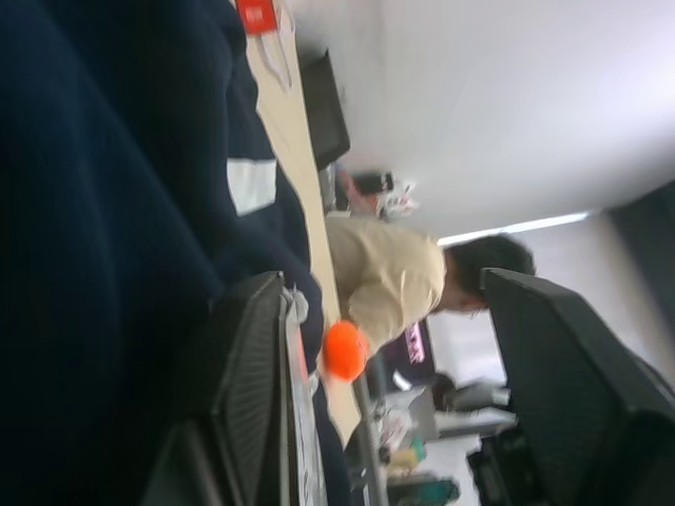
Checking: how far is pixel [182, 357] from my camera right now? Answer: 64 mm
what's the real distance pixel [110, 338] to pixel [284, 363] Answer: 39 mm
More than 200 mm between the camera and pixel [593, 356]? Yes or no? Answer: no
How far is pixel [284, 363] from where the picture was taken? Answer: 94 mm
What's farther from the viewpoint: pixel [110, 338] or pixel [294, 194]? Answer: pixel [294, 194]
